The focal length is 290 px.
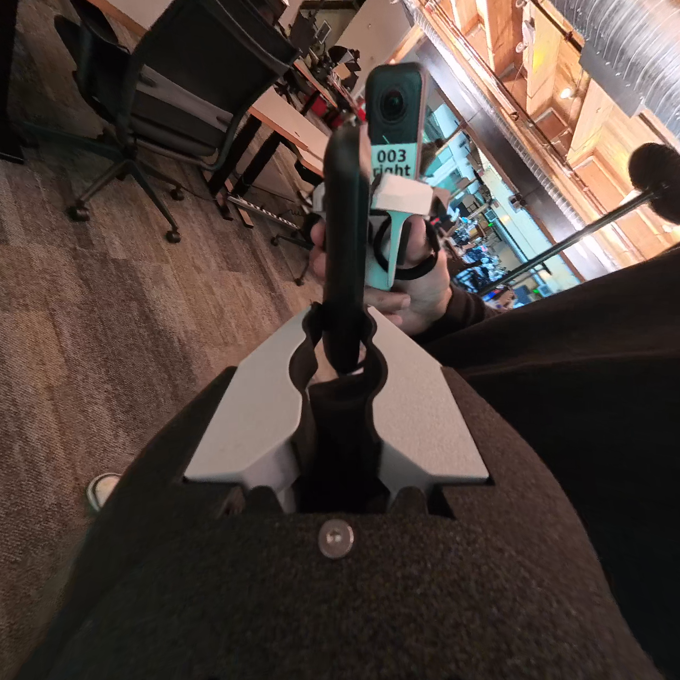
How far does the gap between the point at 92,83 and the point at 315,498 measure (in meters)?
1.548

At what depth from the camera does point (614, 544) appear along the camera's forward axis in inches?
5.07

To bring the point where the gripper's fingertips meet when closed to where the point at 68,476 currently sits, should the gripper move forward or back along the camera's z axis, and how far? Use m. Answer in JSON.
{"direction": "forward", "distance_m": 0.692}

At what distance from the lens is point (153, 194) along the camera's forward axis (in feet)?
4.754

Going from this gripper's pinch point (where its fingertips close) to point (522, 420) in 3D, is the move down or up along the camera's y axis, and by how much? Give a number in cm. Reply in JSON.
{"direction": "down", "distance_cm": 6.7}

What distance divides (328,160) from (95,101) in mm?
1537

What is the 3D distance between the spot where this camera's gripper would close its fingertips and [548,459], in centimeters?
14.7

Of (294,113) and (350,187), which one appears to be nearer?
(350,187)

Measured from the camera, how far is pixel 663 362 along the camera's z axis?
0.505 ft

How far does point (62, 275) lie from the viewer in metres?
1.100

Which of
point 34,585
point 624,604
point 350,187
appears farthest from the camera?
point 34,585

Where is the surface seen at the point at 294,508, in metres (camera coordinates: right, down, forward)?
(-0.038, 0.140, 0.236)

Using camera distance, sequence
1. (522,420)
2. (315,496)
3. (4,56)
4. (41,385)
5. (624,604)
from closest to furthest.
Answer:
(624,604)
(522,420)
(315,496)
(41,385)
(4,56)

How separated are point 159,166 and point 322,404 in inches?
87.79

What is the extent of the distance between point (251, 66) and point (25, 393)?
137.4cm

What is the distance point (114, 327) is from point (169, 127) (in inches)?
33.20

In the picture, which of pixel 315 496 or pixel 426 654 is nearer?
pixel 426 654

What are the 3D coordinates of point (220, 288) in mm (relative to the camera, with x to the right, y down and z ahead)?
(-700, -303, 1666)

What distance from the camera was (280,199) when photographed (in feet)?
9.438

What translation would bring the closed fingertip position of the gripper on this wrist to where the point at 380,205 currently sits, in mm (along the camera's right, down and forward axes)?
(18, -46, -25)

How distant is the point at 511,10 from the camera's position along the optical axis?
4.680m

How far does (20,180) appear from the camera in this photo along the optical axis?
1.160m

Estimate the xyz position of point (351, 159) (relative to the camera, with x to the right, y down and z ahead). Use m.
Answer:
(0.004, -0.057, 0.090)

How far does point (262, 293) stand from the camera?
1.926m

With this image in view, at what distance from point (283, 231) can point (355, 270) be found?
2699 mm

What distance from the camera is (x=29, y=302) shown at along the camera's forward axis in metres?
0.983

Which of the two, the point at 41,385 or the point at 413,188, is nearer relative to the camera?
the point at 413,188
